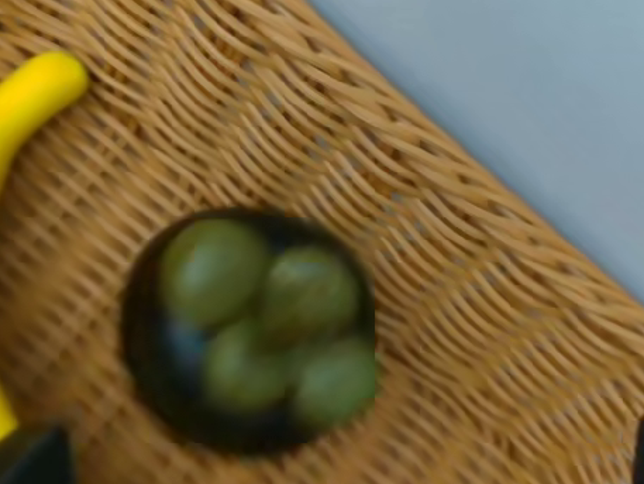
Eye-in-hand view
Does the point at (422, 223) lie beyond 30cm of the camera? no
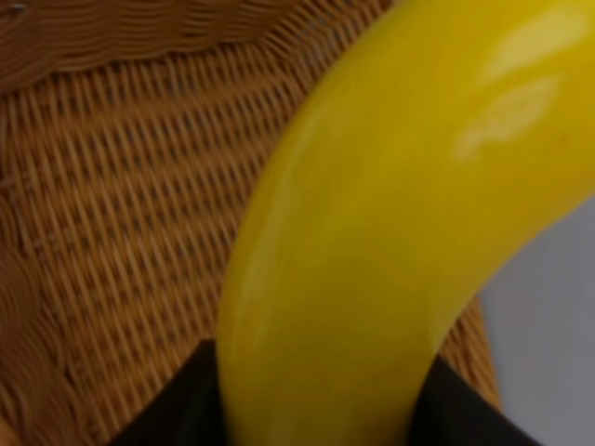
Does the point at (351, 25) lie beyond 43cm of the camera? no
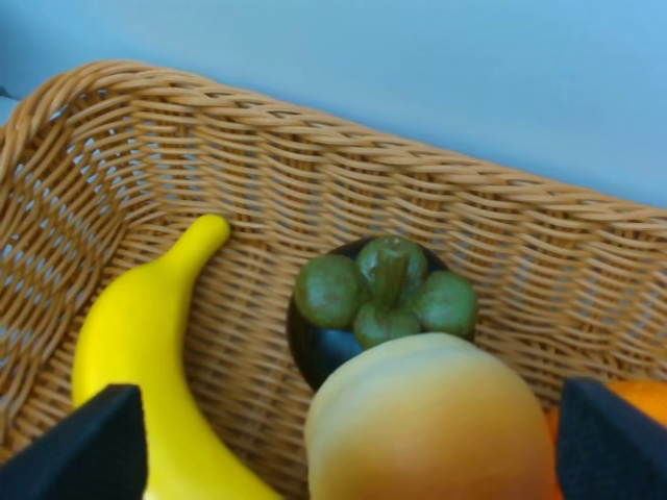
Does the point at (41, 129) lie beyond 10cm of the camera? yes
